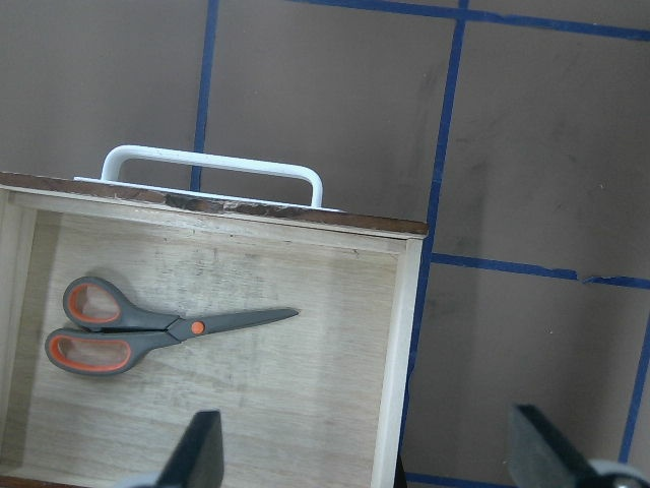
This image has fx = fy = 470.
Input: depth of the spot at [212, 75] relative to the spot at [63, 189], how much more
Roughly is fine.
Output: approximately 147 mm
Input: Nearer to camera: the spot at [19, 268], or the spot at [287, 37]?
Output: the spot at [19, 268]
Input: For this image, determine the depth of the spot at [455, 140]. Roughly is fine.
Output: approximately 465 mm
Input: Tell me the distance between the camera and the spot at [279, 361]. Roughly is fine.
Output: approximately 375 mm
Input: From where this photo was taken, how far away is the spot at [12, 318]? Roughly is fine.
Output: approximately 374 mm
